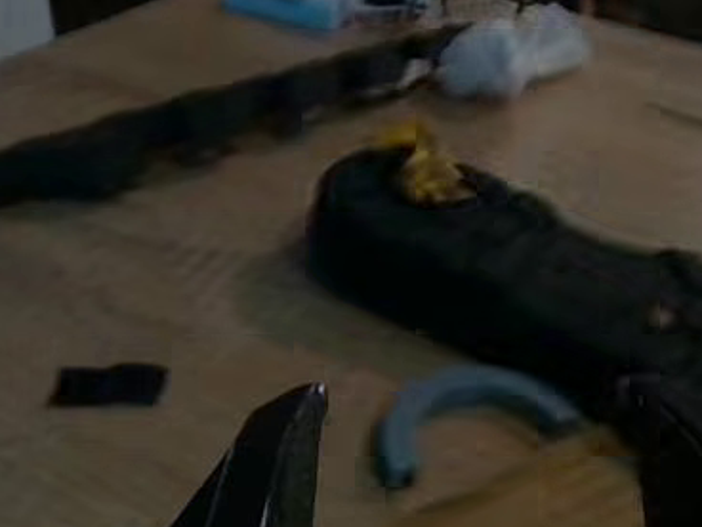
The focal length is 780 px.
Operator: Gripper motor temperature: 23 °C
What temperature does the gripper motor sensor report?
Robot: 23 °C
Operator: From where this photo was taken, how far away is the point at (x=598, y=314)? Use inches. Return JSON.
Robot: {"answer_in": 9.3}
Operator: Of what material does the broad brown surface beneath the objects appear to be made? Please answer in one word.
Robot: Wood
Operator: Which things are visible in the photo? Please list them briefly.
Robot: Black bulky object, yellow material, curved blue-grey piece, small black piece, long dark object, whitish bundle, gripper fingers.
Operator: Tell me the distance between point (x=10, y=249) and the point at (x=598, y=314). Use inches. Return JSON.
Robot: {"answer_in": 7.8}
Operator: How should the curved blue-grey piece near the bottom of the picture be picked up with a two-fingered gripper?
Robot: Grip across its curved band.
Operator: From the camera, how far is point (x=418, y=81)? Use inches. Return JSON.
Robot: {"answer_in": 17.4}
